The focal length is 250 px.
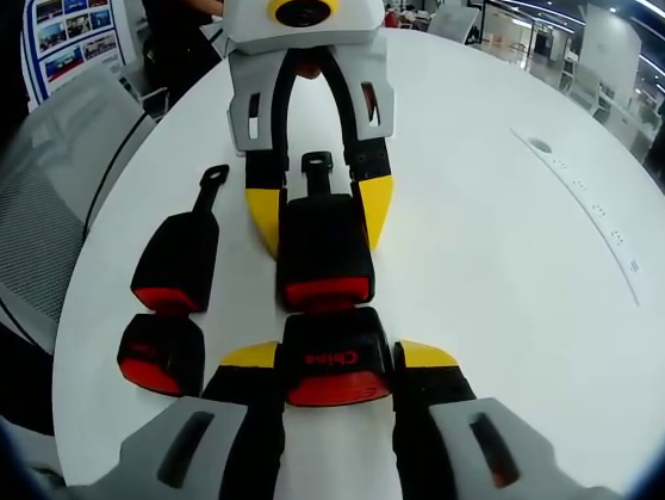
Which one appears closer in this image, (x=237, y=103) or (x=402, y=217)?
(x=237, y=103)

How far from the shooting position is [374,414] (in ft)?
0.350

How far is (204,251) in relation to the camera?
0.150m

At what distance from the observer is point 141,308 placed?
0.144 metres

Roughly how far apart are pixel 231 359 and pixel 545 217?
0.869ft

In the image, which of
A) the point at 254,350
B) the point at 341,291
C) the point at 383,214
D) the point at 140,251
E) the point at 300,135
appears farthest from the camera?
the point at 300,135

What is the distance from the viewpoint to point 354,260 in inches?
4.98

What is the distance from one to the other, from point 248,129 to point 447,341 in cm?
16.4

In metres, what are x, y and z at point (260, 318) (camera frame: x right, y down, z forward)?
(-0.042, 0.040, 0.141)

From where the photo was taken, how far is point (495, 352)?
0.386ft

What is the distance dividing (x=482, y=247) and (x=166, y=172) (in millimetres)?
332

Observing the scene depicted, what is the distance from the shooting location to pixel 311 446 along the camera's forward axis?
0.098 meters

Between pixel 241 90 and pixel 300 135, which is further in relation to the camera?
pixel 300 135

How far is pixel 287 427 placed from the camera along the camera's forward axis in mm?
104

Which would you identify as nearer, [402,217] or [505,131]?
[402,217]

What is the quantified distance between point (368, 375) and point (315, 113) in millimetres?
302

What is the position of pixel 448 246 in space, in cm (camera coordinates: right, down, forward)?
(8.1, -0.2, 16.3)

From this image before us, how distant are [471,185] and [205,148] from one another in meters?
0.299

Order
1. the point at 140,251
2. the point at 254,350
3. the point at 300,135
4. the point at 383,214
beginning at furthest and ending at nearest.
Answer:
the point at 300,135, the point at 140,251, the point at 383,214, the point at 254,350

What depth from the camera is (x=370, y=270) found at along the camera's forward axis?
0.411 ft

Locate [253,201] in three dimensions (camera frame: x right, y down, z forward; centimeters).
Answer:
(-4.6, -2.8, 14.0)

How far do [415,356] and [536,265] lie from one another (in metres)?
0.139

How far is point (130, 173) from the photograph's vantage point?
0.260 meters
